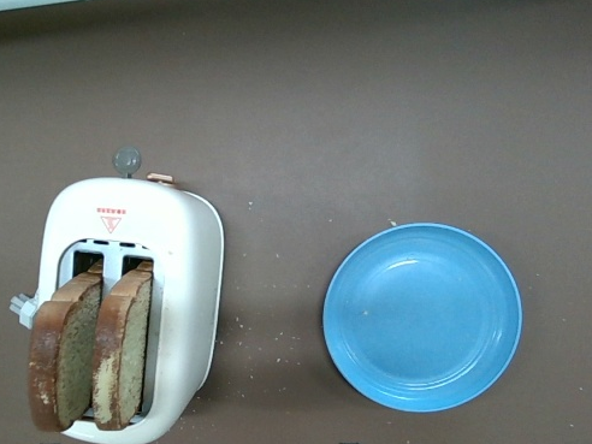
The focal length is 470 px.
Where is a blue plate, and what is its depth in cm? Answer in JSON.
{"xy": [422, 317], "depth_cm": 49.5}
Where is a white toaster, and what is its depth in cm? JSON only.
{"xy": [190, 297], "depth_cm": 37.4}
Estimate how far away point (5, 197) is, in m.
0.544
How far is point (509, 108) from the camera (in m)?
0.476
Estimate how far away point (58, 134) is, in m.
0.531
